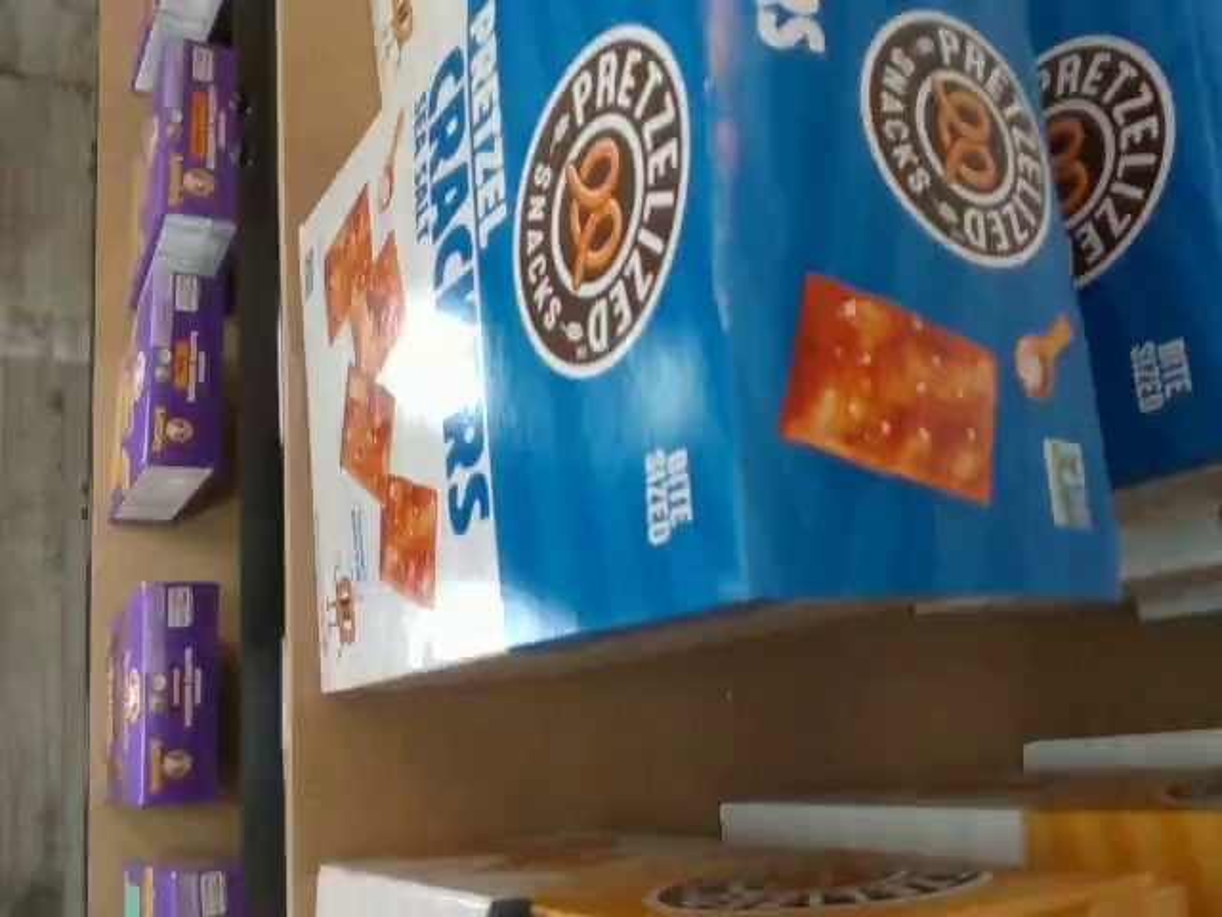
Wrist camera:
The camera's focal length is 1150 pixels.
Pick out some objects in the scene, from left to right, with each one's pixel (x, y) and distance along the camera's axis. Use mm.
1. purple box: [163, 654]; 727 mm
2. purple box: [170, 381]; 769 mm
3. purple box: [188, 205]; 801 mm
4. blue pretzel cracker box: [619, 314]; 182 mm
5. blue pretzel cracker box: [1133, 88]; 241 mm
6. orange pretzel cracker box: [1167, 826]; 231 mm

